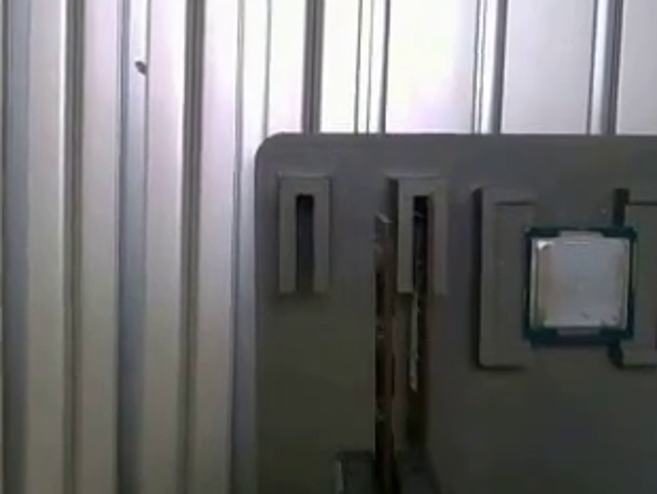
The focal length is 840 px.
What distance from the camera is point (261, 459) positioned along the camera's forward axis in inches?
11.05

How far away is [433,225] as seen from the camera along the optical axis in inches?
9.90

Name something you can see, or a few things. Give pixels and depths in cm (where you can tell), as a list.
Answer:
- ram (391, 346)
- small square chip (579, 280): 26.7 cm

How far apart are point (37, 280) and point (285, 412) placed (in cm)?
9.5

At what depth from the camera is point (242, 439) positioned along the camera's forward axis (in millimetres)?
289

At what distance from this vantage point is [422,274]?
25.9 centimetres

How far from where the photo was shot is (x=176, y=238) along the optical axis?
0.283m

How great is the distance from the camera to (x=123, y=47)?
277 millimetres

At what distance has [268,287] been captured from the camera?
276 mm

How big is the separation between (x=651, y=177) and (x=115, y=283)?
18.2 cm

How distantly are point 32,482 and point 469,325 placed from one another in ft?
0.525

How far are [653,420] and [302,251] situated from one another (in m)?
0.133

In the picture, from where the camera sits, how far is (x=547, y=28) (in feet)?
0.915

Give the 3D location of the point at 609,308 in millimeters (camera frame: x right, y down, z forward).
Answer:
(90, 20, 268)

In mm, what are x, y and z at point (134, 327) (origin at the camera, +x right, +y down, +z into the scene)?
(-66, 28, 285)
